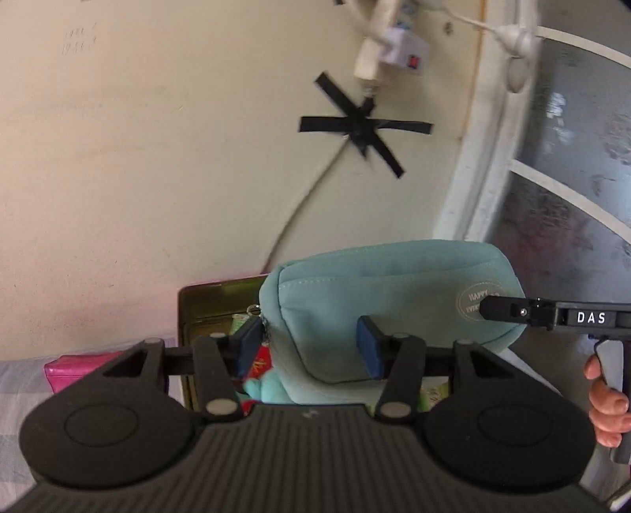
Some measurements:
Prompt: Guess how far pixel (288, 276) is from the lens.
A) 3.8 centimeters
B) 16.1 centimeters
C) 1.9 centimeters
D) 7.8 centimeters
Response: B)

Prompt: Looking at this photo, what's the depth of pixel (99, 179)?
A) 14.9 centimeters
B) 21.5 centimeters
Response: B)

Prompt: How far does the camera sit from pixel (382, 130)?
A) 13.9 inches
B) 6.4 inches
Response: A)

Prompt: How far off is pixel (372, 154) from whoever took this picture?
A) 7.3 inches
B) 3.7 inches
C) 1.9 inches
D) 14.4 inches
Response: D)

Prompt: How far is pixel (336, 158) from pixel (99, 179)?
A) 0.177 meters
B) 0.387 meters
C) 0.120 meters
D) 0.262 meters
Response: D)

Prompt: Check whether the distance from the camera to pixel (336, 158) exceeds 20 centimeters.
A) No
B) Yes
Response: B)

